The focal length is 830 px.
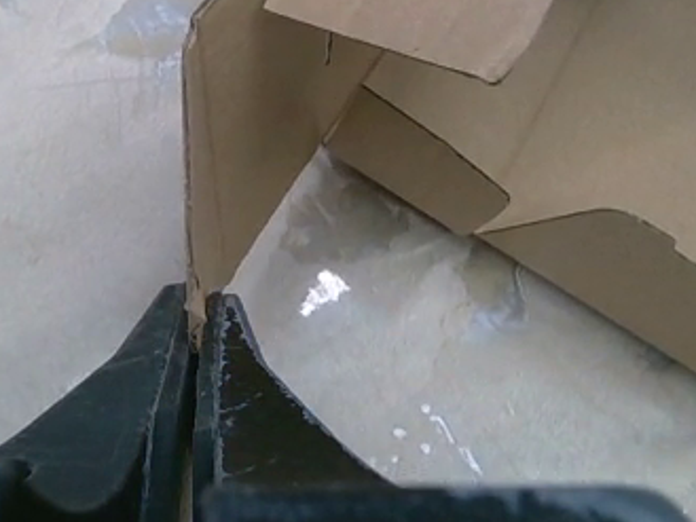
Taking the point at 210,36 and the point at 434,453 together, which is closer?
the point at 210,36

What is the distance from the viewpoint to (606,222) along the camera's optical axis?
206 millimetres

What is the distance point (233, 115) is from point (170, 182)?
92mm

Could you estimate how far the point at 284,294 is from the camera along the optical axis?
0.229m

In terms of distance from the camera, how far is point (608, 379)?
24.6cm

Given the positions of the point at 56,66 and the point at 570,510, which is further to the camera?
the point at 56,66

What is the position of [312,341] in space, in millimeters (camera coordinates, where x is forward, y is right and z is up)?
(227, -10, -21)

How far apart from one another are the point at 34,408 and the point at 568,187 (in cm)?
16.7

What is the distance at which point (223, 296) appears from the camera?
5.46 inches

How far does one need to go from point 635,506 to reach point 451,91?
0.226 m

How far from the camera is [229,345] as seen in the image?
4.49 inches

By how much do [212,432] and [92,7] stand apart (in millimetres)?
195

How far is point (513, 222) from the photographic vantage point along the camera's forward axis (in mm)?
247

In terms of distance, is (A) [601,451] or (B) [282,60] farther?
(A) [601,451]

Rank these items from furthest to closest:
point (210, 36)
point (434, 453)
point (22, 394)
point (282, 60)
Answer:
point (434, 453) → point (22, 394) → point (282, 60) → point (210, 36)

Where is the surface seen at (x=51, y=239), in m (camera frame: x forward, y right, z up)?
(0.217, -0.080, 0.006)

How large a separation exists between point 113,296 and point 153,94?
0.063m

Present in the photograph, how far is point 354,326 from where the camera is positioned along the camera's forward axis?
0.231 m

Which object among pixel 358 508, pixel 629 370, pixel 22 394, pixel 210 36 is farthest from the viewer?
pixel 629 370

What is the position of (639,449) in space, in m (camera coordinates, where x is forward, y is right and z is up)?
(0.241, 0.079, -0.050)

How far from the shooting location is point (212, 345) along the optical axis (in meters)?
0.114

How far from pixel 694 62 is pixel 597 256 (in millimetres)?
110

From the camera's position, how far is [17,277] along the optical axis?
212 millimetres
